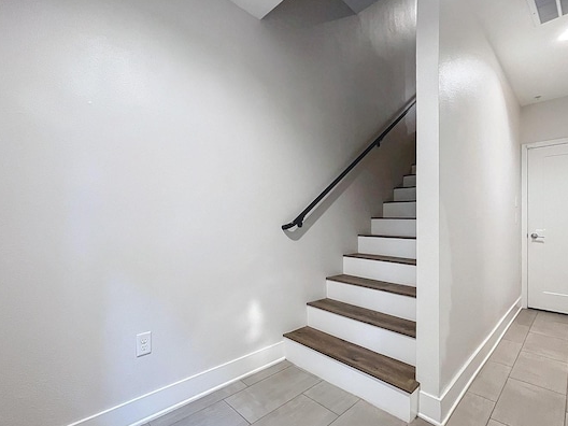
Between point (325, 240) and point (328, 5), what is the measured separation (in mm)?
2112

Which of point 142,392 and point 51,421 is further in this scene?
point 142,392

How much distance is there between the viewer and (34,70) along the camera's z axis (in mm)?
1246

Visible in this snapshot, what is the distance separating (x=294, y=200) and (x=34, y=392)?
1.73 metres

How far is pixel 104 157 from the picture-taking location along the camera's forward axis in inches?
55.1

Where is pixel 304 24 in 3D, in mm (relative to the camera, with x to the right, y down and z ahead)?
(179, -1549, 2346)

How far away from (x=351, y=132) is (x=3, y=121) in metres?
2.40

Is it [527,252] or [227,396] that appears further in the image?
[527,252]

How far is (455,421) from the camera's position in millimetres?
1425

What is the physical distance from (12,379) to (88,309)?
1.12ft

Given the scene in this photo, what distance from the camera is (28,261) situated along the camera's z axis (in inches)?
48.4

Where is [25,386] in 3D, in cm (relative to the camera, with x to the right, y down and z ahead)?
(-107, 72, 121)

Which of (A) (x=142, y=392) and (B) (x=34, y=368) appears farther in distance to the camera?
(A) (x=142, y=392)

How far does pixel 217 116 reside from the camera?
1793mm

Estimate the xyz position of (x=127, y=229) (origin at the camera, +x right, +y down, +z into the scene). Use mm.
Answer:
(-787, 86, 1464)

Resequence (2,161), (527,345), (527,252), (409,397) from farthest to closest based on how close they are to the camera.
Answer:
(527,252) → (527,345) → (409,397) → (2,161)

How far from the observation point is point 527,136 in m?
3.35

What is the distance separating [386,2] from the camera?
324cm

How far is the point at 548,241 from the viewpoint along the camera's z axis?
3.16 meters

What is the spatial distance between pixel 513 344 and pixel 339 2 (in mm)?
3444

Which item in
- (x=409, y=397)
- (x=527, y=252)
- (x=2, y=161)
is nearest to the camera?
(x=2, y=161)

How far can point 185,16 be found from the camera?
168 cm

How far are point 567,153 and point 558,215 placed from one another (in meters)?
0.71
